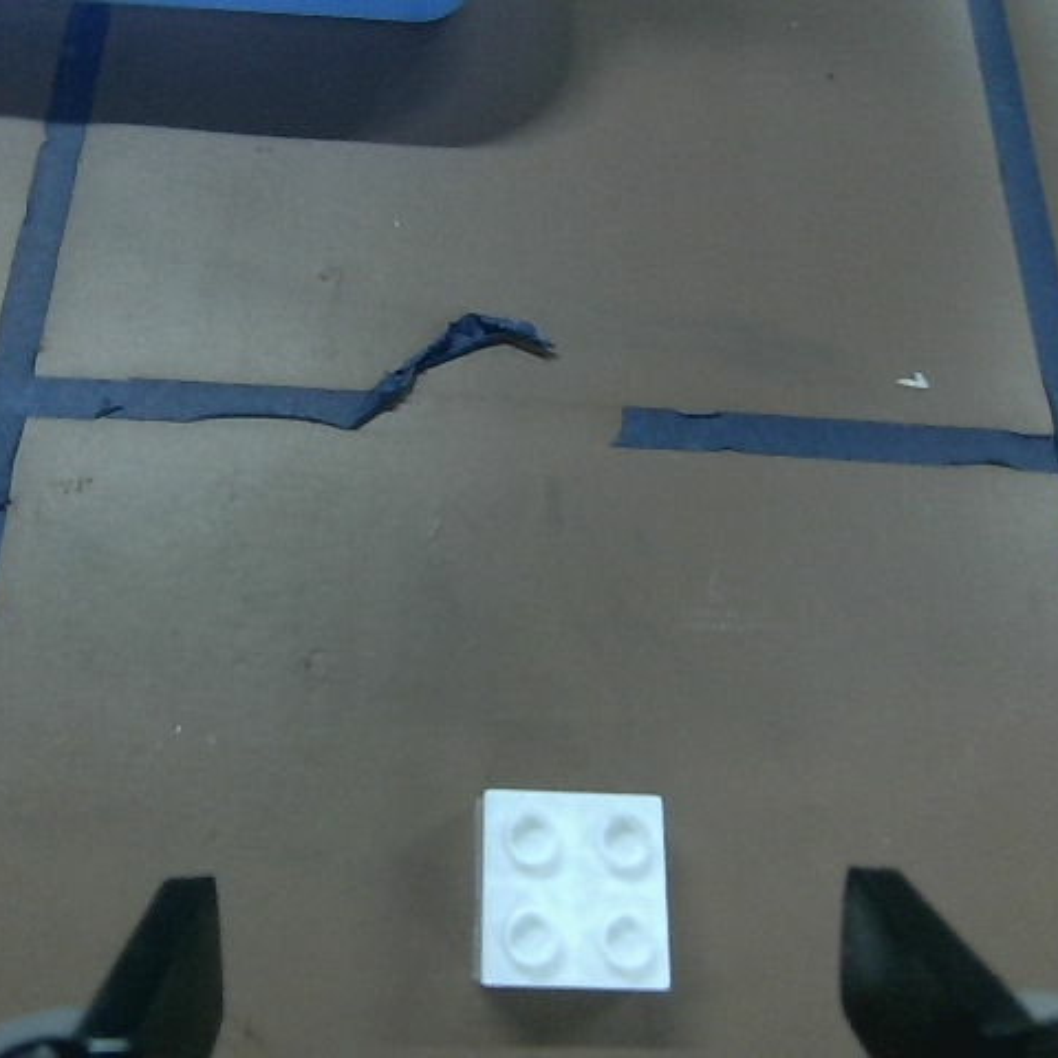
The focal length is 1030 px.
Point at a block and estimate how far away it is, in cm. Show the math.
Position in the image: (569, 902)
Opposite edges: (572, 989), (576, 793)
Apparent size = √((576 − 572)² + (989 − 793)²) = 196 px
Physical size ≈ 3.2 cm
Distance = focal length × physical size ÷ apparent size = 1030 × 3.2 ÷ 196 = 16.8 cm
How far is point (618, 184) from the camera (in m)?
0.252
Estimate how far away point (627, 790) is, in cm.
20.1
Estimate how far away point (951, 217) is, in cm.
25.4
